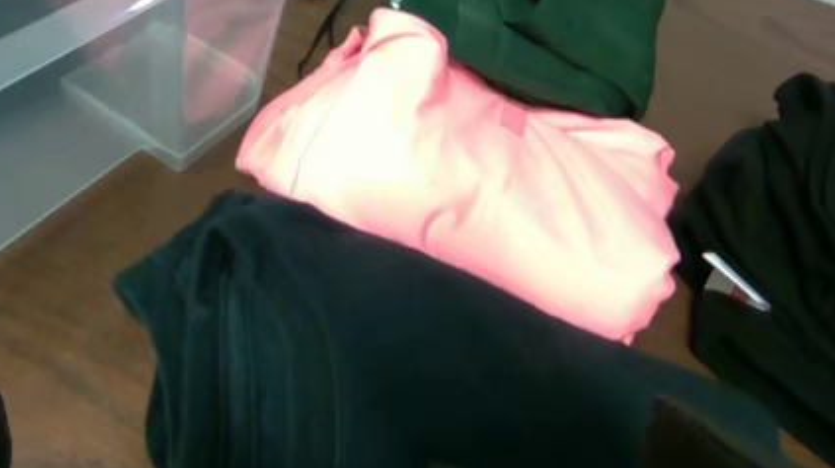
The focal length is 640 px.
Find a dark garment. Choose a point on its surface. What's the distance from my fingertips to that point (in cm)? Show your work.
Where the fingertips would meet: pixel (322, 446), depth ≈ 9.5 cm
Dark garment: pixel (362, 380), depth ≈ 17.9 cm
Forward = object depth - fingertip depth = 17.9 - 9.5 = 8.4 cm
Right of the fingertips ≈ 1.1 cm
Down from the fingertips ≈ 1.3 cm
Distance = √(forward² + right² + down²) = √(8.4² + 1.1² + 1.3²) = 8.6 cm
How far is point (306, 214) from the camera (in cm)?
23.1
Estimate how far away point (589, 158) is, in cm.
27.3
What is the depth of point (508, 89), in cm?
29.4
